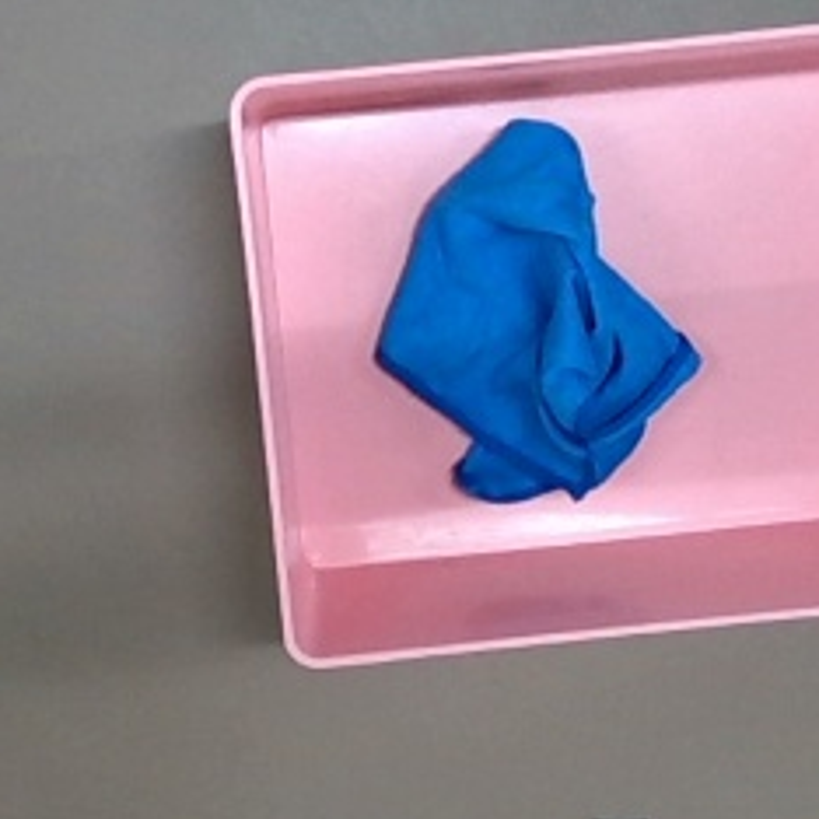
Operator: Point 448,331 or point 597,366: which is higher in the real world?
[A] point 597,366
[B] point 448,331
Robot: [A]
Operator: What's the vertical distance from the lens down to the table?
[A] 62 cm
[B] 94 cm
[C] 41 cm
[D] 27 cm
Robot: [A]
